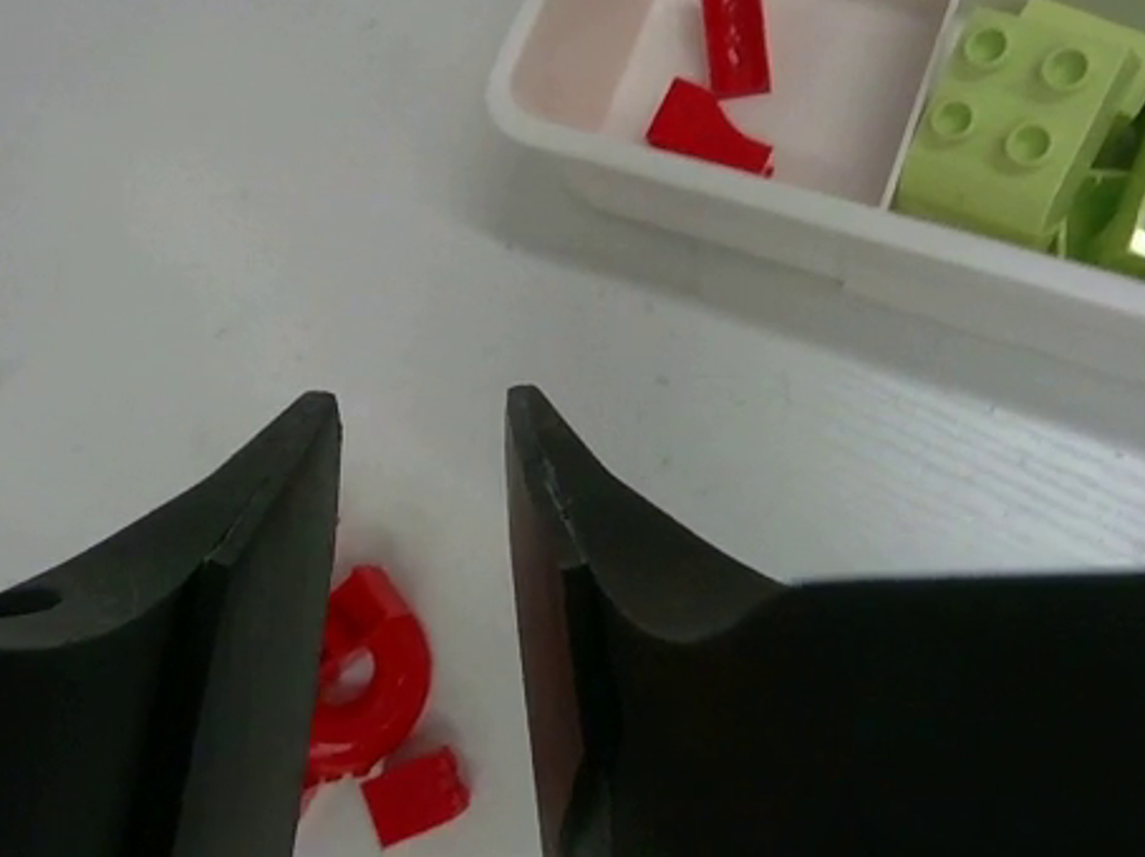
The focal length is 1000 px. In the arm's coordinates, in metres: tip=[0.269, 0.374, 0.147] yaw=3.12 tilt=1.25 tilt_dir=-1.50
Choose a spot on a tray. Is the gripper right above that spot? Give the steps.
Tray: at (515, 86)
Where the gripper would land: (573, 516)
Error right in the picture ≈ 0.003 m
Error up in the picture ≈ 0.090 m
Picture right, in the arm's axes = (cos(yaw), sin(yaw)) = (cos(3.12), sin(3.12)) = (-1.000, 0.022)
Picture up, in the arm's axes = (-sin(yaw), cos(yaw)) = (-0.022, -1.000)
Move = error right × picture right + error up × picture up = 0.003 × (-1.000, 0.022) + 0.090 × (-0.022, -1.000) = (-0.005, -0.090) m
Goal = tip + move = (0.269, 0.374) + (-0.005, -0.090) = (0.264, 0.284) m
Distance to move = √((-0.005)² + (-0.090)²) = 0.090 m
Lined up (within 0.02 m)? 0.090 ≥ 0.02, so no
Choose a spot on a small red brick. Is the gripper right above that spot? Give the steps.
Small red brick: at (414, 797)
Where the gripper would land: (573, 516)
Error right in the picture ≈ -0.041 m
Error up in the picture ≈ -0.066 m
Picture right, in the arm's axes = (cos(yaw), sin(yaw)) = (cos(3.12), sin(3.12)) = (-1.000, 0.022)
Picture up, in the arm's axes = (-sin(yaw), cos(yaw)) = (-0.022, -1.000)
Move = error right × picture right + error up × picture up = -0.041 × (-1.000, 0.022) + (-0.066) × (-0.022, -1.000) = (0.042, 0.065) m
Goal = tip + move = (0.269, 0.374) + (0.042, 0.065) = (0.311, 0.439) m
Distance to move = √(0.042² + 0.065²) = 0.077 m
Lined up (within 0.02 m)? 0.077 ≥ 0.02, so no
